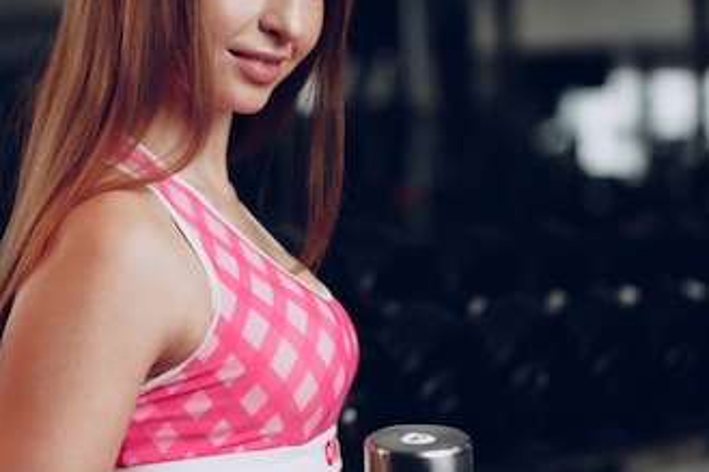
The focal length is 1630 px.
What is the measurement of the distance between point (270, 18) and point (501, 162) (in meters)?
3.67

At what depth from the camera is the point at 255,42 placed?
945 millimetres

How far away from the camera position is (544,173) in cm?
555

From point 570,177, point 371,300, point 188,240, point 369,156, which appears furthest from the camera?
point 570,177

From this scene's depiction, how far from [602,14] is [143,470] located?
7439mm

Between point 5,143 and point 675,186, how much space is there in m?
5.45

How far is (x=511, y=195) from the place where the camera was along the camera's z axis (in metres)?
4.55

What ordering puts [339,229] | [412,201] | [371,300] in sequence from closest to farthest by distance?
[339,229] → [371,300] → [412,201]

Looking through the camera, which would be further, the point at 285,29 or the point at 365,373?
the point at 365,373

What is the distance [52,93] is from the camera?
37.1 inches

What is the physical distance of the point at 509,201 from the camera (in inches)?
178

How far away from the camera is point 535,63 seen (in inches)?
323

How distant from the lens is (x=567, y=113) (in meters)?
7.89

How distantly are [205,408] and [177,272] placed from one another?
0.09m

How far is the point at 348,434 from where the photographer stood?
1.46m

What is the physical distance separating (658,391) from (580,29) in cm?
647

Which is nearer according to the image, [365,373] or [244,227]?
[244,227]

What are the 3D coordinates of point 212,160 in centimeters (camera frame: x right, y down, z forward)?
(-9, -5, 100)

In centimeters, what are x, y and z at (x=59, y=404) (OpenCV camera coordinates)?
(-14, 8, 79)

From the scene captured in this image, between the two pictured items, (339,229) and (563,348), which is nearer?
(339,229)

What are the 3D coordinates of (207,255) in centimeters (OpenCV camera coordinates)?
(-8, 1, 88)

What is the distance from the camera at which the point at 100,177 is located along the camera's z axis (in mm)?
879

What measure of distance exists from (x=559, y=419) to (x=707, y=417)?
1.04ft
